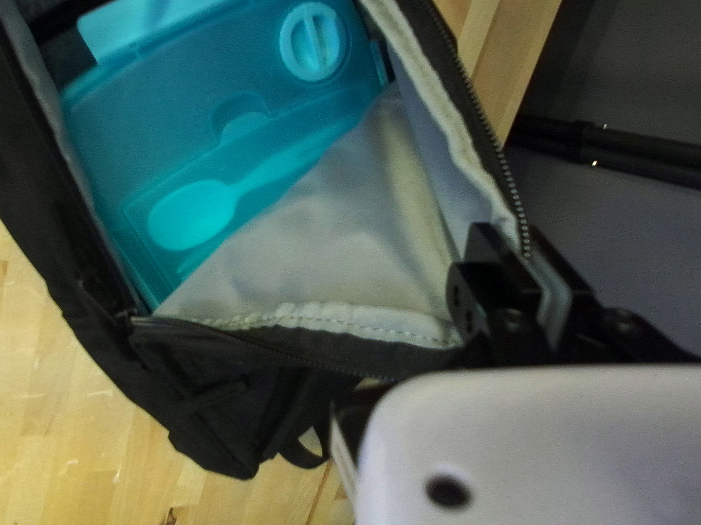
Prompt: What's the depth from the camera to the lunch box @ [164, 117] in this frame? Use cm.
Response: 26.1 centimeters.

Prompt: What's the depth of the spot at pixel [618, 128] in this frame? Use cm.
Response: 60.3 centimeters.

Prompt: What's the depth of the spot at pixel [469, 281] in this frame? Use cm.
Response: 14.1 centimeters.

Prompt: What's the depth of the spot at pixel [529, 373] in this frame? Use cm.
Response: 8.3 centimeters.

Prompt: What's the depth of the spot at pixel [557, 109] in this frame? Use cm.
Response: 66.2 centimeters.

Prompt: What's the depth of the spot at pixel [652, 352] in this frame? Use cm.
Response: 11.1 centimeters.

